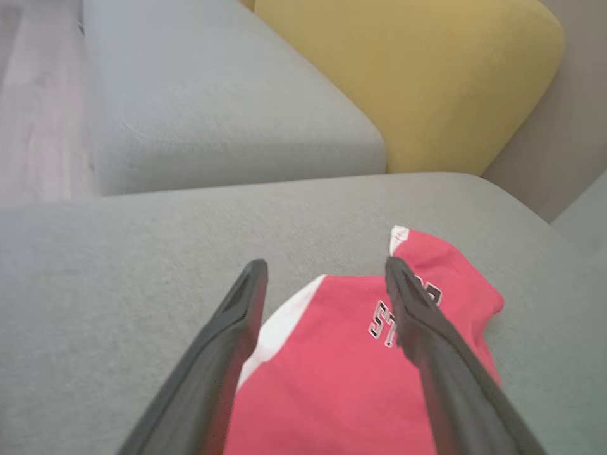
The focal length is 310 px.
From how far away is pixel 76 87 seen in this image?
1151 millimetres

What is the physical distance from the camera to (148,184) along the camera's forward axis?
19.18 inches

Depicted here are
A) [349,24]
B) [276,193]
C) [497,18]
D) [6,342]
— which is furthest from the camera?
[349,24]

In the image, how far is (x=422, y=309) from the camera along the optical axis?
3.10 inches

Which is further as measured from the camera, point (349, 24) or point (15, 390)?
point (349, 24)

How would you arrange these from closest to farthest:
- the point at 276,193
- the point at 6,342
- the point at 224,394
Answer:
the point at 224,394
the point at 6,342
the point at 276,193

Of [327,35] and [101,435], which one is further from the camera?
[327,35]

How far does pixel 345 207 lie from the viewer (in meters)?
0.396

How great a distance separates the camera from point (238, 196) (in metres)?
0.374

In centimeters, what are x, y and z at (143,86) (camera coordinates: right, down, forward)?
(-26.8, -23.8, 54.0)

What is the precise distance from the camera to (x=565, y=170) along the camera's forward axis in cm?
69.5

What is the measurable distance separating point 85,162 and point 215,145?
1.950 feet

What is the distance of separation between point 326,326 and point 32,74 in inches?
58.35

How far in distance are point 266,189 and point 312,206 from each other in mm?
65

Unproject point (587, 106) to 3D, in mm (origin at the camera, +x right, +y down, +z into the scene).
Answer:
(638, -275, 640)

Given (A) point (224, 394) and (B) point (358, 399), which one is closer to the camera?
(A) point (224, 394)

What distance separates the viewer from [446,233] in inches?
15.95

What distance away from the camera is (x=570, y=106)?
2.192 ft

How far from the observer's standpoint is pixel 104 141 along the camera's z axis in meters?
0.504

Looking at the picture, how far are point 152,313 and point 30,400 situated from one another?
0.079m

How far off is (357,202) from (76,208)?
30.8 centimetres

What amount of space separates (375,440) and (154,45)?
30.57 inches

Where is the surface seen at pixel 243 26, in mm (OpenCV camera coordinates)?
(-179, -603, 948)
